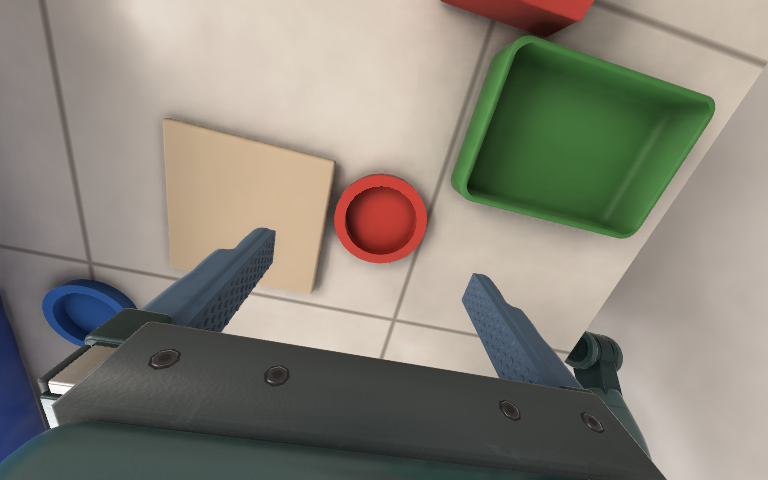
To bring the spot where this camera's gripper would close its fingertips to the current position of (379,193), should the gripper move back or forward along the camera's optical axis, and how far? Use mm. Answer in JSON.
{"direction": "forward", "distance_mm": 46}

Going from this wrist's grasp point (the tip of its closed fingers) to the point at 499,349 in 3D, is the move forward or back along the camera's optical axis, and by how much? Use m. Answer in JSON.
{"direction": "back", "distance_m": 0.036}

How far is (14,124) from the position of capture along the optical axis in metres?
0.174

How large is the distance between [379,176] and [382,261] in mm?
65

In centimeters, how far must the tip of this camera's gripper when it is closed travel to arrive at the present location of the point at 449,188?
8.9

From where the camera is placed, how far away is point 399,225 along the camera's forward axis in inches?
8.21

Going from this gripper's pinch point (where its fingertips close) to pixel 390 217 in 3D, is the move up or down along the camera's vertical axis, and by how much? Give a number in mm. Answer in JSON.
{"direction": "up", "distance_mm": 33}

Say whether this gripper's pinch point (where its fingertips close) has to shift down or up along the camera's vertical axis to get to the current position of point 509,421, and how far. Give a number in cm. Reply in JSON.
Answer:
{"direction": "down", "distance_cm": 2.3}

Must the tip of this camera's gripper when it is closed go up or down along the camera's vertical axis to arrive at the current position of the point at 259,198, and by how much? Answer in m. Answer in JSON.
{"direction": "up", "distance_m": 0.045}

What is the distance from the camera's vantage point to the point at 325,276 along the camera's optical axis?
0.224 metres

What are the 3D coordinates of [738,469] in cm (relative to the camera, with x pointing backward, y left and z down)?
(-57.2, -75.3, 48.7)

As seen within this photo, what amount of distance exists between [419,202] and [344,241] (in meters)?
0.063

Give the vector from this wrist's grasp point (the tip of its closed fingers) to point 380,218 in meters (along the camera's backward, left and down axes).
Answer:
(-0.054, -0.002, -0.032)

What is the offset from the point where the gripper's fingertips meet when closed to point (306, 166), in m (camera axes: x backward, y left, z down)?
(-0.030, 0.047, -0.065)

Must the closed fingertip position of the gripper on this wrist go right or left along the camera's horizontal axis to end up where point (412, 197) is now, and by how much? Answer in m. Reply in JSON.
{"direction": "right", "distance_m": 0.025}

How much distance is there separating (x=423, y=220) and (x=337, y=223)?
6.3 centimetres

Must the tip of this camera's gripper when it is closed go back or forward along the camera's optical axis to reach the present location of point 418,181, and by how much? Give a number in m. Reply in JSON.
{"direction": "forward", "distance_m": 0.044}

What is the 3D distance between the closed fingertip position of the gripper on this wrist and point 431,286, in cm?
9.5

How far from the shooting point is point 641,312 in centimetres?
81.8

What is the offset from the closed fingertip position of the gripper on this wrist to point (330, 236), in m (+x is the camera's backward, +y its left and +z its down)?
(-0.059, 0.037, -0.018)
